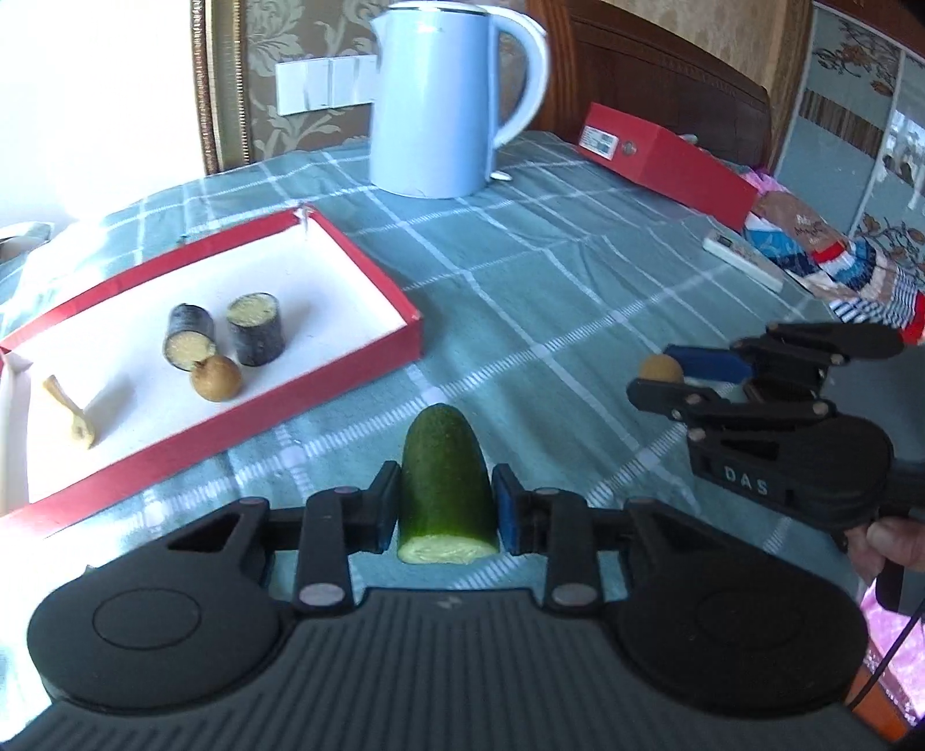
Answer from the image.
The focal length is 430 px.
Query: Who's farther from the camera here, the cut cucumber or the brown fruit @ x=217, y=376?
a) the cut cucumber b) the brown fruit
Result: b)
Query: How wide do my fingers need to spread to hold the cut cucumber?
a) 0.029 meters b) 0.014 meters
Result: a)
Query: What's the depth of the tray @ x=351, y=327 in this frame?
a) 0.204 meters b) 0.144 meters c) 0.290 meters
Result: c)
